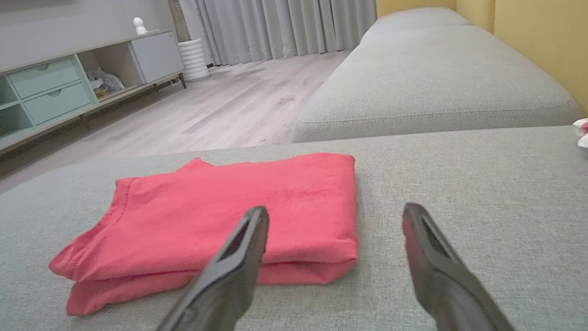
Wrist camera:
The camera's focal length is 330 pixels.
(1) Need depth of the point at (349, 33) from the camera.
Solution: about 347.7 cm
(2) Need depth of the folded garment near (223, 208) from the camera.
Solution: about 25.2 cm
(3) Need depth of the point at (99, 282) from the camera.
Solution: about 24.1 cm
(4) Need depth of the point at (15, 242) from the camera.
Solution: about 36.3 cm
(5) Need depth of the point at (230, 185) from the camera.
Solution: about 27.6 cm
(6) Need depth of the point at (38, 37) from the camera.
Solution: about 229.1 cm
